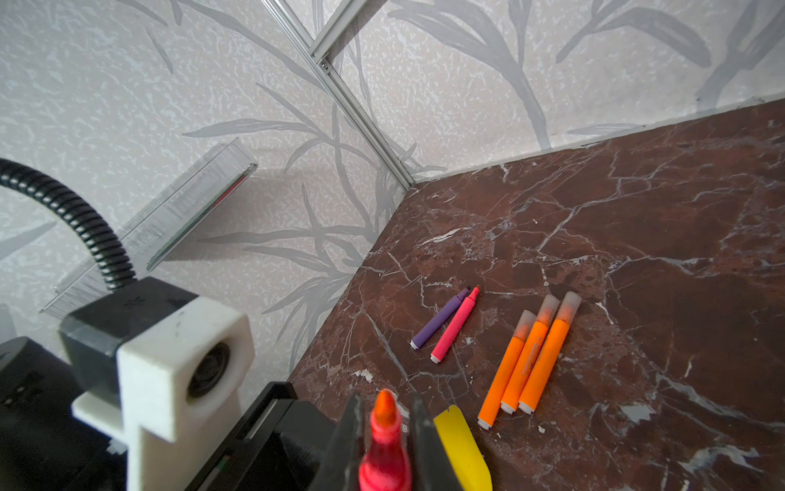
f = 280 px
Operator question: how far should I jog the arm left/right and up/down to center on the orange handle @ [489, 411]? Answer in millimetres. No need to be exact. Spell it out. one hundred sixteen millimetres right, then one hundred ninety millimetres down
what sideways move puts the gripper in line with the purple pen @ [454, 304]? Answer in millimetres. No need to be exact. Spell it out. one hundred twelve millimetres right
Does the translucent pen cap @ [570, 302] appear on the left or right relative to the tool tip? right
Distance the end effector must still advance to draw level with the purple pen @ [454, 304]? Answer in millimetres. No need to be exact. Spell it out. two hundred seventy-three millimetres
